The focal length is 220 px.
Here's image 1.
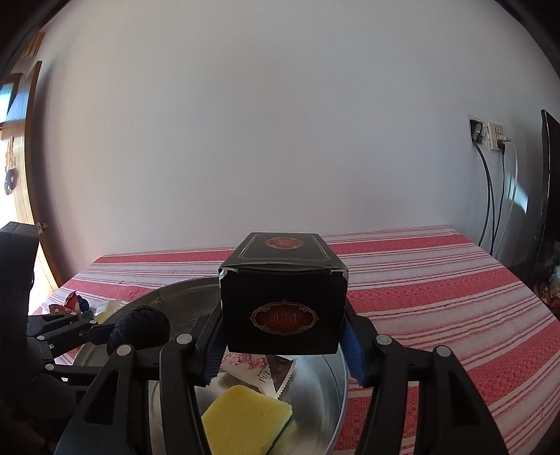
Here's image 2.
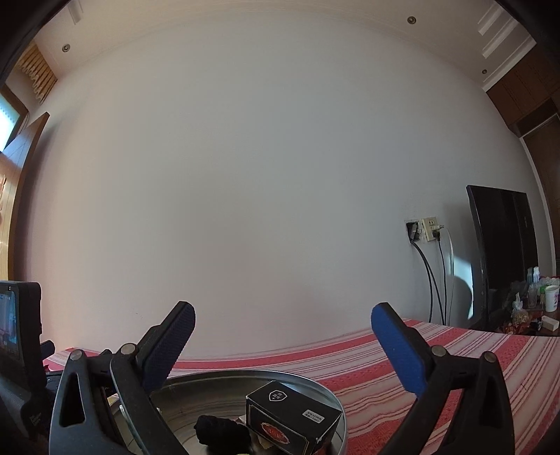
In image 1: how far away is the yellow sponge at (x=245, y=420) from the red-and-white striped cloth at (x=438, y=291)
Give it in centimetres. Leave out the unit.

27.9

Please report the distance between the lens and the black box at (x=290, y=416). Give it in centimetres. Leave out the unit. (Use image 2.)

14.6

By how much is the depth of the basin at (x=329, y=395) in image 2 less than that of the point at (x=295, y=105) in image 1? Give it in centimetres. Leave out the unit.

19.5

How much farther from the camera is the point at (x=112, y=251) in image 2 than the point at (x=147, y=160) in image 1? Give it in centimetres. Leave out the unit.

6.7

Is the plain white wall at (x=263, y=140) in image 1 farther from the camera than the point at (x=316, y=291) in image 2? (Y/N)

N

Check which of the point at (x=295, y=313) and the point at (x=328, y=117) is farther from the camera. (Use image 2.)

point at (x=328, y=117)

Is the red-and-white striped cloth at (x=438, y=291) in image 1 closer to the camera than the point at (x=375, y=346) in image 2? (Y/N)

Y

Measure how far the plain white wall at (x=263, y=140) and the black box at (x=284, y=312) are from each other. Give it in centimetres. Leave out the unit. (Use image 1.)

40.3

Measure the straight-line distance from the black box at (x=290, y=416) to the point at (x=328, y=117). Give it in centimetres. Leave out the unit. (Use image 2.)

79.8

